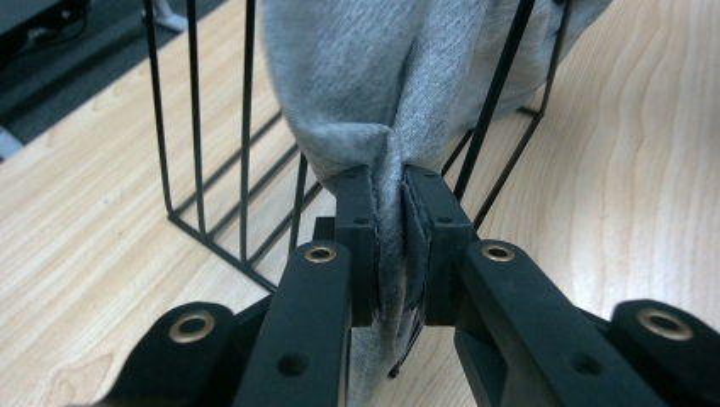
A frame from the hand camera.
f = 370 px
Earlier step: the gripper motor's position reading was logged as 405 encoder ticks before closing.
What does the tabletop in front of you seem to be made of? It seems to be made of light-coloured wood or a wood-look laminate.
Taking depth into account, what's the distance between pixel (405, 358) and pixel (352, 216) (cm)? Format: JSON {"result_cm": 11.0}
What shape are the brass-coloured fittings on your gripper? They are round rings with a hole in the middle.
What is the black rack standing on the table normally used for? Holding or storing items
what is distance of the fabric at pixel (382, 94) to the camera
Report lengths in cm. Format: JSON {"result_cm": 12.5}
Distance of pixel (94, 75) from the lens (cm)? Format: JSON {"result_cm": 141.3}
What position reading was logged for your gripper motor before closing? The logged reading was 405 encoder ticks.
